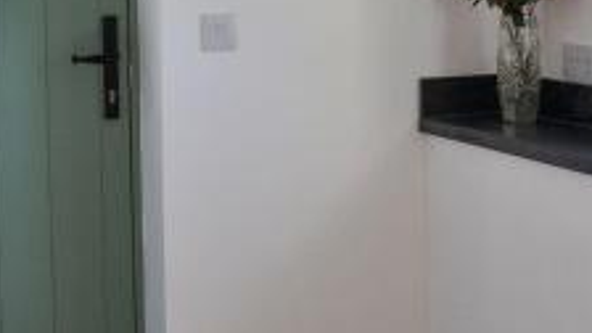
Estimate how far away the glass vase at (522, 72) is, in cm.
363.3
